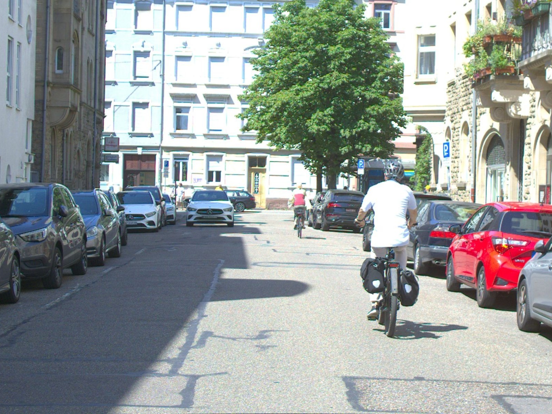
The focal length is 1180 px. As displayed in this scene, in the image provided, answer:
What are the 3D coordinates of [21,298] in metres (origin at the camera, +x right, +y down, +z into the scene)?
(-3.29, 1.18, 15.26)

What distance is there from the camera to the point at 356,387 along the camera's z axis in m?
9.30

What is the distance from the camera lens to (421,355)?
11.2 m

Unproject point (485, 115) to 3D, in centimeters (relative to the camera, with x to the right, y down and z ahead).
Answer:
(672, -292, 3784)

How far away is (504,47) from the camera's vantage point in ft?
102

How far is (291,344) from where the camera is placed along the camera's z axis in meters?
11.7

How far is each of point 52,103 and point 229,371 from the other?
37.0 meters

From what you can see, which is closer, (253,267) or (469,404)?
(469,404)

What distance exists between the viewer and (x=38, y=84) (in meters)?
41.2

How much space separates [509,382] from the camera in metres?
9.75

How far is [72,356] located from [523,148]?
2417 centimetres

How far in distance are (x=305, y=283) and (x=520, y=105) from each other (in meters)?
14.2

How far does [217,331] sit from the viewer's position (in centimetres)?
1266

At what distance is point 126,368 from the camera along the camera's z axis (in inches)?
390

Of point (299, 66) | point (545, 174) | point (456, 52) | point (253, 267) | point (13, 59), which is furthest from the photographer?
point (299, 66)

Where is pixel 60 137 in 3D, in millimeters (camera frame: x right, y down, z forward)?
(-8463, -2706, 46466)

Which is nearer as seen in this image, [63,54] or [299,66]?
[63,54]

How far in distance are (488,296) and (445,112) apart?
1110 inches

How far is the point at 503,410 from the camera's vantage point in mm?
8521

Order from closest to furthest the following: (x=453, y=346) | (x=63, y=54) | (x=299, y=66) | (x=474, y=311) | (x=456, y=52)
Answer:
(x=453, y=346) → (x=474, y=311) → (x=456, y=52) → (x=63, y=54) → (x=299, y=66)

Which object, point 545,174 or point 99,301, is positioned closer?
point 99,301

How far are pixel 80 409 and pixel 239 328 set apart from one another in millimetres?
5033

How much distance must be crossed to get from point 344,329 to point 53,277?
18.4 ft
